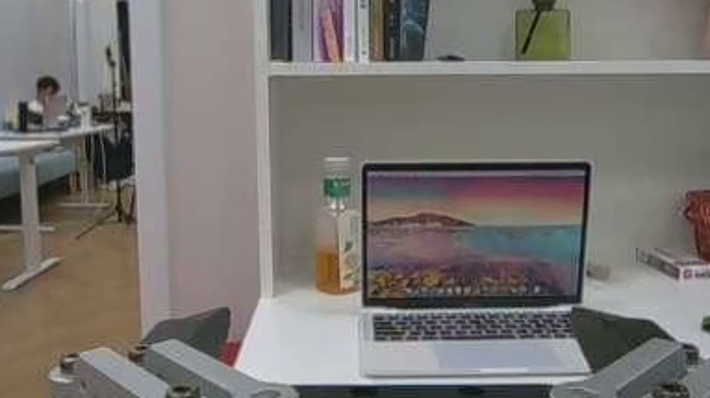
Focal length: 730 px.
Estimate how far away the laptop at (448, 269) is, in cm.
98.0
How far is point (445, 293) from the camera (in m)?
0.987
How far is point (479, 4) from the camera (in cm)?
127.4
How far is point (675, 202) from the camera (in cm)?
132.3
